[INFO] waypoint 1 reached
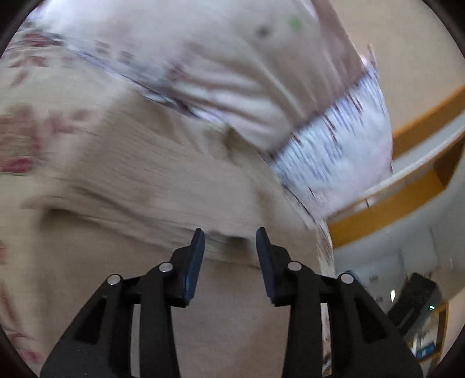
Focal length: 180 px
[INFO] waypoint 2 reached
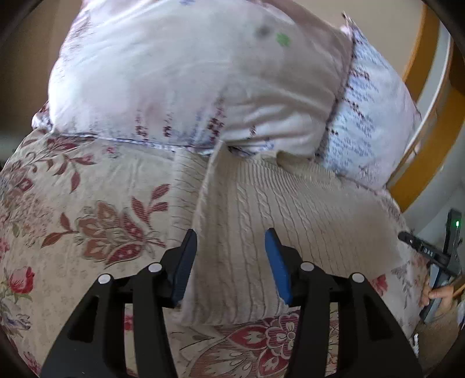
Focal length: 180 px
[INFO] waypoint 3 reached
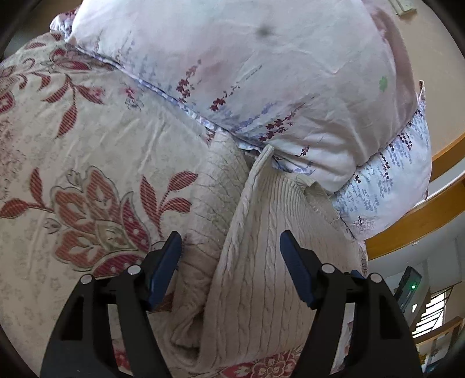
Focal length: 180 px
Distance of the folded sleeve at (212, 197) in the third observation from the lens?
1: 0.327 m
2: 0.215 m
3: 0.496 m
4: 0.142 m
4: 0.142 m
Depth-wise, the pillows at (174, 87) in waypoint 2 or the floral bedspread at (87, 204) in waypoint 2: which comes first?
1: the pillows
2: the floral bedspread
2: the floral bedspread
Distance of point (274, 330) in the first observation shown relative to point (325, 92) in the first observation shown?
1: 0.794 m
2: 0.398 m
2: 0.398 m
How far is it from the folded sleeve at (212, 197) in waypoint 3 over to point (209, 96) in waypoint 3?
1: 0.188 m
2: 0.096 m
2: 0.096 m
